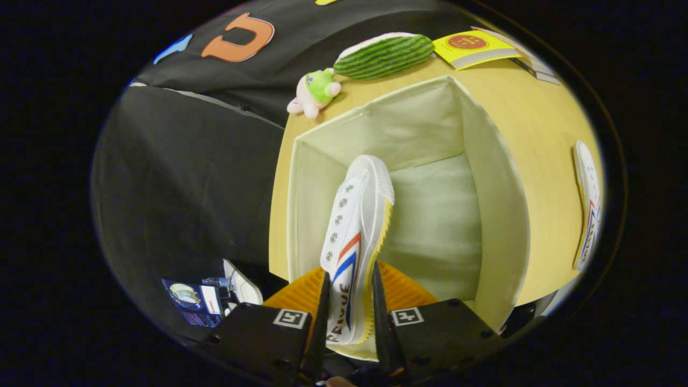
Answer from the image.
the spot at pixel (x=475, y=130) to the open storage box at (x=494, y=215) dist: 9.9 centimetres
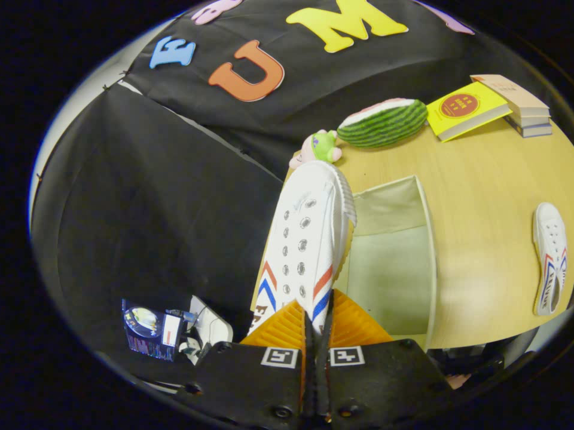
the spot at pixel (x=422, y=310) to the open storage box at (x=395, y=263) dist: 13.5 centimetres
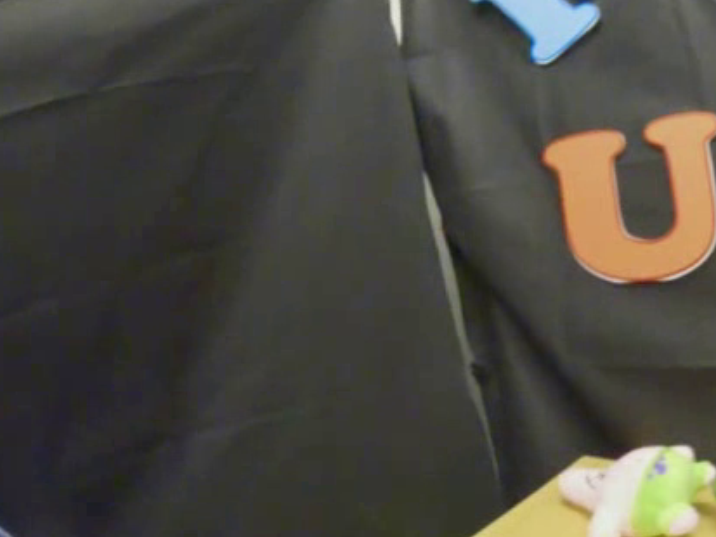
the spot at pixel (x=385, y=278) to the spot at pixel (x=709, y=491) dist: 77.2 centimetres
